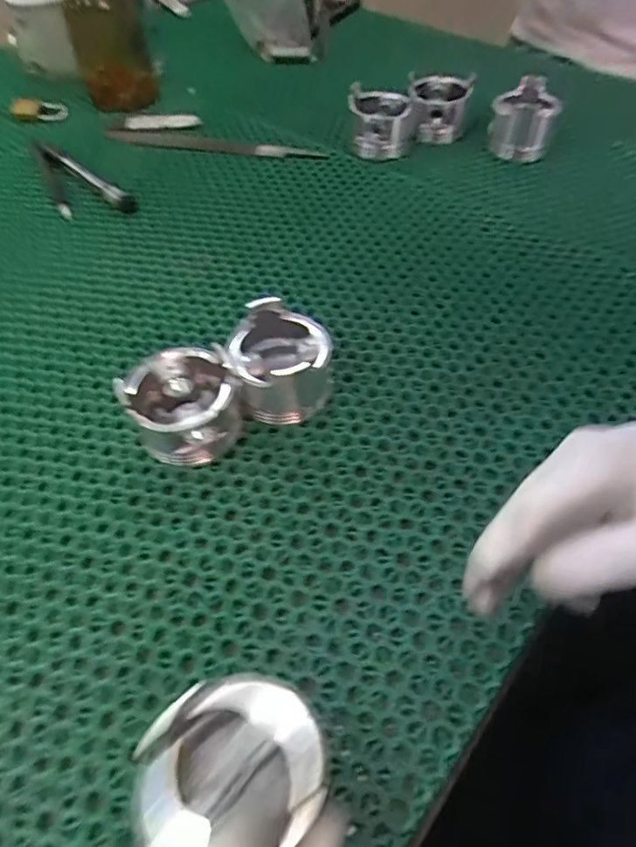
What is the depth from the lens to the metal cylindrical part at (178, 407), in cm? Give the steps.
Opposite edges: (114, 395), (240, 395)
Real size parallel to the image plane ≈ 7.8 cm
Apparent size = 240 - 114 = 126 px
Focal length ≈ 540 px
Distance from the camera = focal length · real size / apparent size = 540 · 7.8 / 126 = 33.4 cm
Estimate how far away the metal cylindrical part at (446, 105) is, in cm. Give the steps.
Opposite edges: (442, 75), (442, 145)
Real size parallel to the image plane ≈ 7.5 cm
Apparent size = 145 - 75 = 70 px
Distance from the camera = focal length · real size / apparent size = 540 · 7.5 / 70 = 57.9 cm
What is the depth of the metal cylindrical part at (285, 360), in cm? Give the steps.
Opposite edges: (277, 297), (277, 426)
Real size parallel to the image plane ≈ 8.3 cm
Apparent size = 426 - 297 = 129 px
Distance from the camera = focal length · real size / apparent size = 540 · 8.3 / 129 = 34.7 cm
